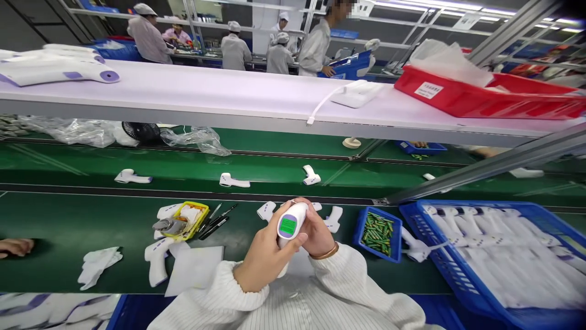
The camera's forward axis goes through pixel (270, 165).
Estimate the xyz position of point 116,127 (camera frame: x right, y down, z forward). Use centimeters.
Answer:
(-82.3, -26.9, 76.5)

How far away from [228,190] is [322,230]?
500 millimetres

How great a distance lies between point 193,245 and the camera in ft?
1.65

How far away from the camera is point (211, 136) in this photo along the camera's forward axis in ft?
2.82

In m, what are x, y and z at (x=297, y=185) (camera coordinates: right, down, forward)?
(0.133, 0.126, 0.692)

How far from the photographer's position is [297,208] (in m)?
0.26

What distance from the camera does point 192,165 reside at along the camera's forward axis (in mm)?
846

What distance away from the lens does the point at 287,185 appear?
68.1cm

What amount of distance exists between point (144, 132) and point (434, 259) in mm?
1485

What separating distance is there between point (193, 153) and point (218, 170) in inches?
12.38

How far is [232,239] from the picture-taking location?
0.51 metres

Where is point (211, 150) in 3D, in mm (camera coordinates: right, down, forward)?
(-327, -106, 793)

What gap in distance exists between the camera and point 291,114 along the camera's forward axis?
25.3 cm

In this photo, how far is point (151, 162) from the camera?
33.16 inches

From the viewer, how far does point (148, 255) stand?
0.45 m

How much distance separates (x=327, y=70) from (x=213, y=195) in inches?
76.62
